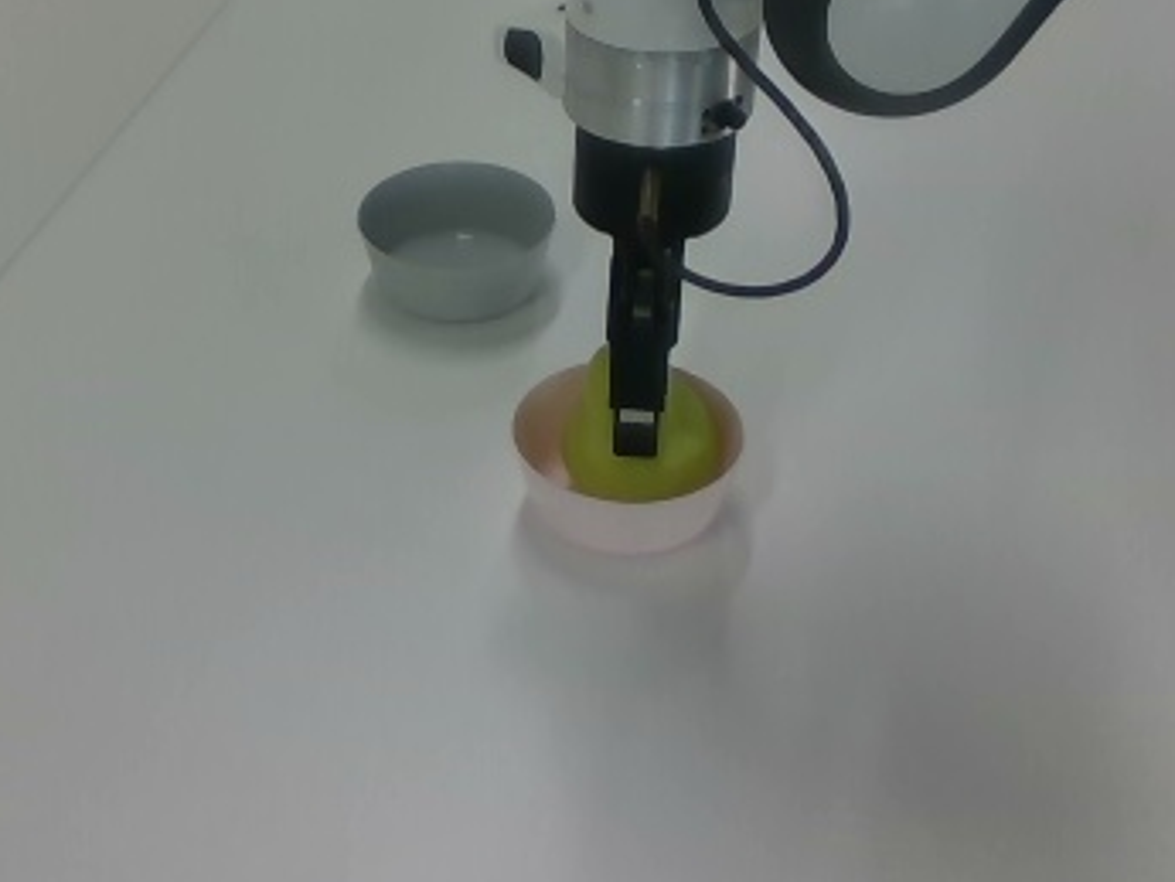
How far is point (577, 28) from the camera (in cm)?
91.3
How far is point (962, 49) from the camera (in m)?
0.784
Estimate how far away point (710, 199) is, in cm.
94.7
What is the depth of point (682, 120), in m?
0.909
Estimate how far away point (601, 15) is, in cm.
89.8
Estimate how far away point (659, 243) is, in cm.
95.0
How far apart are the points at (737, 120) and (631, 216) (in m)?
0.068
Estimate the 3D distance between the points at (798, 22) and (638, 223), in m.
0.167
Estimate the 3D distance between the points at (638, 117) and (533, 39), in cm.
7.6
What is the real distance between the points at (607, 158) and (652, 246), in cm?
4.8
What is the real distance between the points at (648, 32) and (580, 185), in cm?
9.7
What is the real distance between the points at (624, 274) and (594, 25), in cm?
12.4
